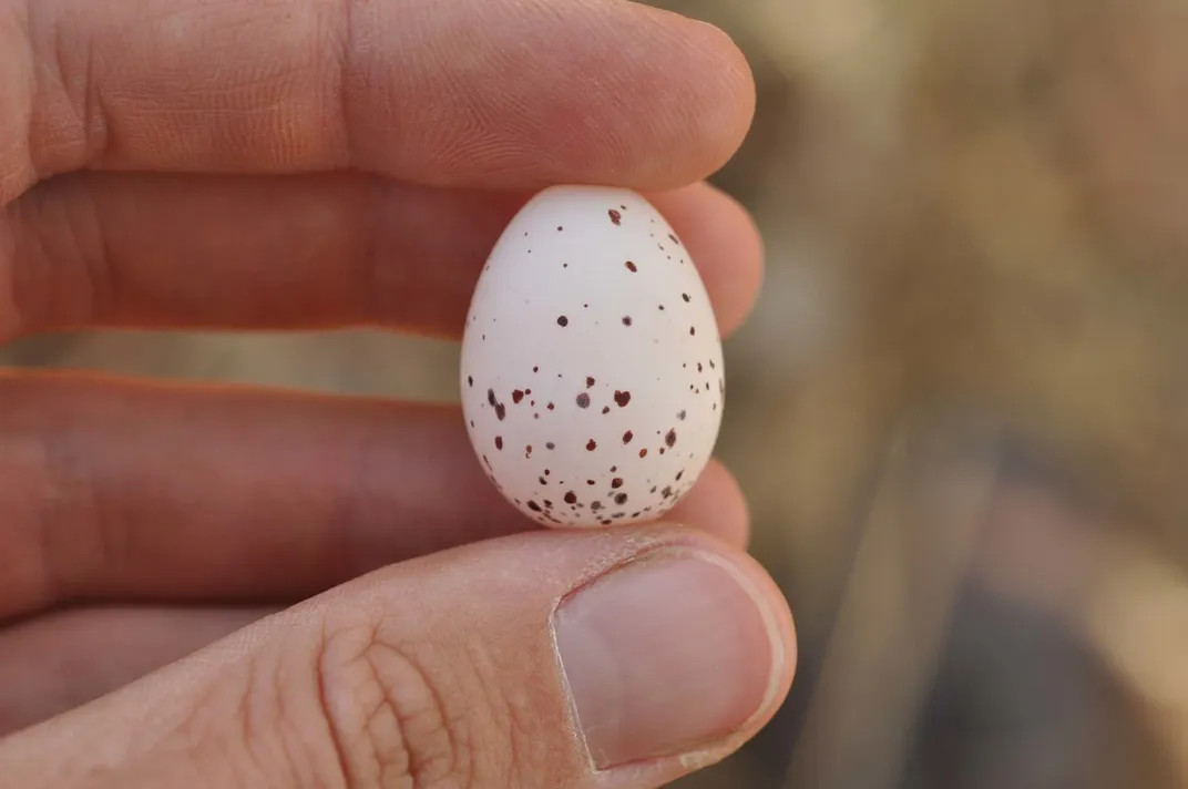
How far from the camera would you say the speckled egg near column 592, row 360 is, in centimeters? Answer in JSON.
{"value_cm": 9.2}

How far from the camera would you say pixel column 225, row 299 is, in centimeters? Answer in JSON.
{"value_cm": 11.5}

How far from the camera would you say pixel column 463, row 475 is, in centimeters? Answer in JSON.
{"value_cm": 11.6}

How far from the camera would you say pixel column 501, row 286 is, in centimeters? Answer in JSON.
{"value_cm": 9.5}

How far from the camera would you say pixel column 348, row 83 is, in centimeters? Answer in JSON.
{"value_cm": 10.5}

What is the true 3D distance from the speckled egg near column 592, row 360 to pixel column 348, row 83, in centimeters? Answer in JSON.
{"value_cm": 2.8}

